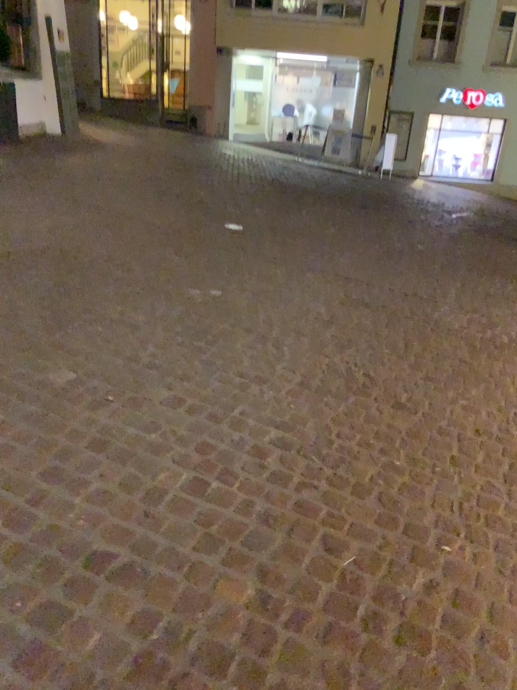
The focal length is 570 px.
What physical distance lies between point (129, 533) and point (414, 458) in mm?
1204

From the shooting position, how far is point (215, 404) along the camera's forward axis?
8.20ft

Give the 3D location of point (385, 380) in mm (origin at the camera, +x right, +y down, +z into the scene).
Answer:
(668, 223, 2984)

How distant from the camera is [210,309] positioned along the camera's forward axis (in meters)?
3.55

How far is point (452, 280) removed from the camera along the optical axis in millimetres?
4965

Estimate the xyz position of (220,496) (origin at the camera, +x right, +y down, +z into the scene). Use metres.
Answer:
(-0.13, 0.54, 1.95)

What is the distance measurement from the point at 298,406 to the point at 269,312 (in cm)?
117

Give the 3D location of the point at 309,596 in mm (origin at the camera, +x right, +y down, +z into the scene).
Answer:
(147, 725, 1602)

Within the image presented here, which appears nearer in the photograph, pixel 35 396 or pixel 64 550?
pixel 64 550

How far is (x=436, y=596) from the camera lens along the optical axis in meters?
1.66

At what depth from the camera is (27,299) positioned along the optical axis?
11.0 feet

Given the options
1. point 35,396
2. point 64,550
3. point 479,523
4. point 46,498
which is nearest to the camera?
point 64,550

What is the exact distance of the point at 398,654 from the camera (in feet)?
4.78

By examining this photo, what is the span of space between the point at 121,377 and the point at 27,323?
776 millimetres

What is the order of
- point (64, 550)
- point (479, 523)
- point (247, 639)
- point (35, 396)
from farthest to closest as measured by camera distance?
point (35, 396), point (479, 523), point (64, 550), point (247, 639)

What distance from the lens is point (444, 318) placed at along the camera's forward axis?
405cm

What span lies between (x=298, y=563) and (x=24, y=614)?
2.50 feet

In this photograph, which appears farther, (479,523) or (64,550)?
(479,523)

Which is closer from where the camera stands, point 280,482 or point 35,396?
point 280,482

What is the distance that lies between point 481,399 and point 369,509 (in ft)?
4.08

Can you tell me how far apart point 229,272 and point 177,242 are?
0.82 m

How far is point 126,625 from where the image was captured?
4.77 feet

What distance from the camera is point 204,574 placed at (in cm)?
163
